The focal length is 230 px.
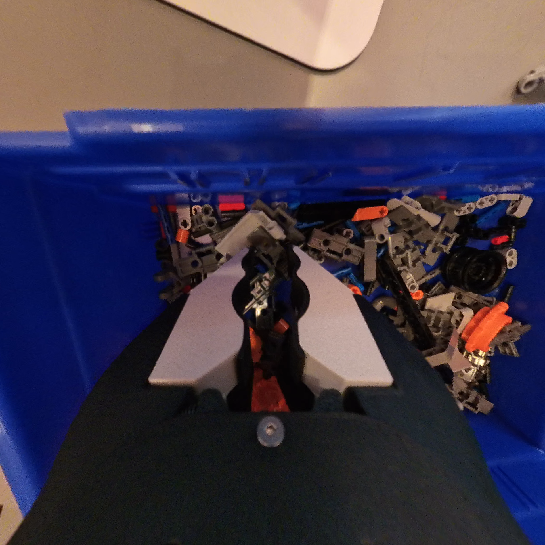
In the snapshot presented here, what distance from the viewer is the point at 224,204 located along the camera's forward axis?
0.469ft

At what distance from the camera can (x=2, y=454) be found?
0.06 m

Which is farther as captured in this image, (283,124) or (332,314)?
(332,314)

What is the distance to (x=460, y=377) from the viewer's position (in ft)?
0.62

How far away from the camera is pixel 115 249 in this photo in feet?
0.35

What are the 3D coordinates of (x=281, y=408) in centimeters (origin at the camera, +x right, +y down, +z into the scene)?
(0.6, 9.5, 16.1)

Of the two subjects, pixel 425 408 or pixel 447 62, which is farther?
pixel 447 62

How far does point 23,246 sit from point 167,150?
5.2 centimetres

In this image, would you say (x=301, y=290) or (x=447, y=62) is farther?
(x=447, y=62)

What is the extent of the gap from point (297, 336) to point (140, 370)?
48 millimetres

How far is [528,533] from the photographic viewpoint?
0.436ft

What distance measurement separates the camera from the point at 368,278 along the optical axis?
0.16 meters

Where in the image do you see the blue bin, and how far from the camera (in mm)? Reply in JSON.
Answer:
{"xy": [265, 141], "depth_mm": 56}

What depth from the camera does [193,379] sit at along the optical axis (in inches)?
2.48

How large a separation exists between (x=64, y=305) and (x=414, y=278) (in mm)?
202

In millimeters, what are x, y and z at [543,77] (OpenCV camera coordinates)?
(166, -120, 141)

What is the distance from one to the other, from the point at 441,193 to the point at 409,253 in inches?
1.62

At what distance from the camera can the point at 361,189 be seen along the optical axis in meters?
0.12
